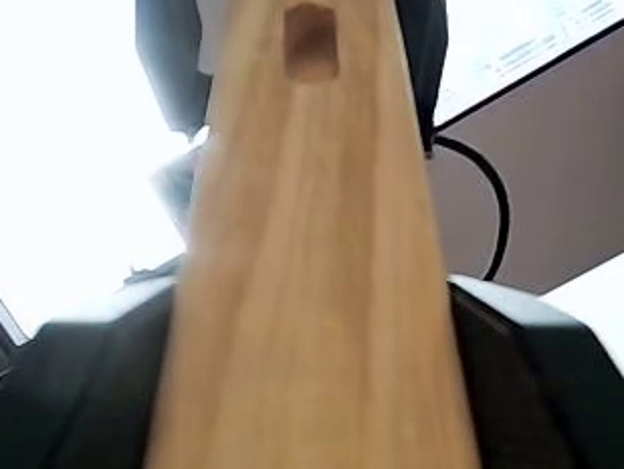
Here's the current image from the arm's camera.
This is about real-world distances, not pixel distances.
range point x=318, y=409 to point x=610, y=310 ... 28.5 in.
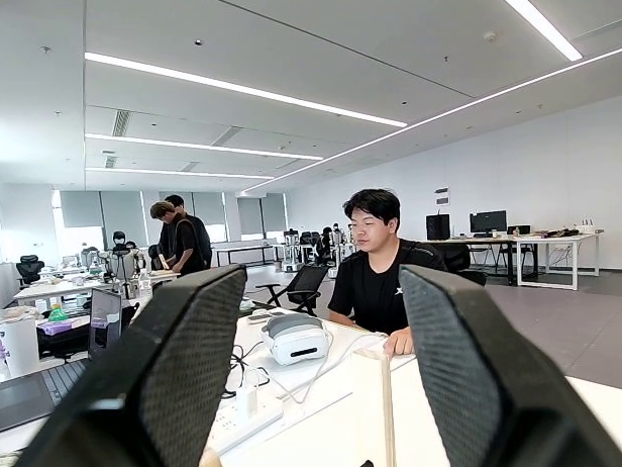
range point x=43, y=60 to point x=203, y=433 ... 149.3 in.
